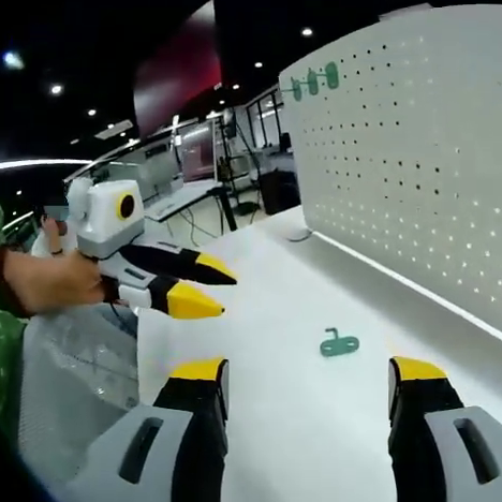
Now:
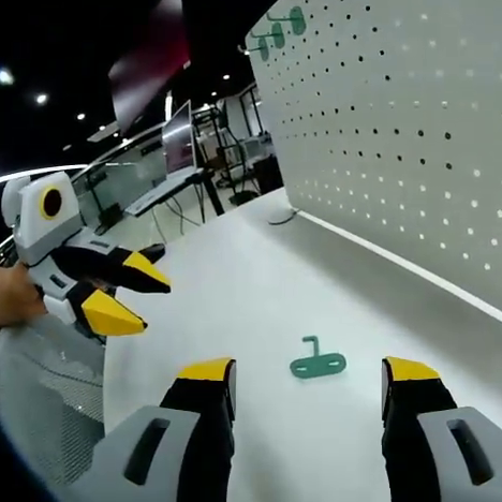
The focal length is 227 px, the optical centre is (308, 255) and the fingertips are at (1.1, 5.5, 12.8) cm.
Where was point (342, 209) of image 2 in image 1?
[353, 234]
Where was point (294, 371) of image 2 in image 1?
[322, 350]
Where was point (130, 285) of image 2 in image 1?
[197, 279]
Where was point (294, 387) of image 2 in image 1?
[321, 363]
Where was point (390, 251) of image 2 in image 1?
[394, 271]
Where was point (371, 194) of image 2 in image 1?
[379, 225]
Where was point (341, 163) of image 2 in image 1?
[357, 199]
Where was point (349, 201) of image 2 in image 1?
[359, 228]
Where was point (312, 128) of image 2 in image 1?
[335, 167]
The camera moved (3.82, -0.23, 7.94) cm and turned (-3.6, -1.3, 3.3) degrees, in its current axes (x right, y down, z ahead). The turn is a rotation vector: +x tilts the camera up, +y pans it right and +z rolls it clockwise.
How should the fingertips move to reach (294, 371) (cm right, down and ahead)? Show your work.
In image 1: (322, 350)
Lens distortion: too large to triangulate
Depth: about 16.3 cm
Right of the camera: about -1.1 cm
Down from the camera: about 9.2 cm
Offset = (right, down, depth) - fingertips = (-1.1, 9.2, 16.3) - (1.1, 5.5, 12.8) = (-2.2, 3.7, 3.5) cm
Between the fingers? no
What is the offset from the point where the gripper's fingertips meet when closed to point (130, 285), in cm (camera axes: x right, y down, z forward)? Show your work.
In image 1: (197, 279)
Lens distortion: too large to triangulate
Depth: about 14.4 cm
Right of the camera: about -14.7 cm
Down from the camera: about 2.5 cm
Offset = (right, down, depth) - fingertips = (-14.7, 2.5, 14.4) - (1.1, 5.5, 12.8) = (-15.8, -3.0, 1.6) cm
Between the fingers? no
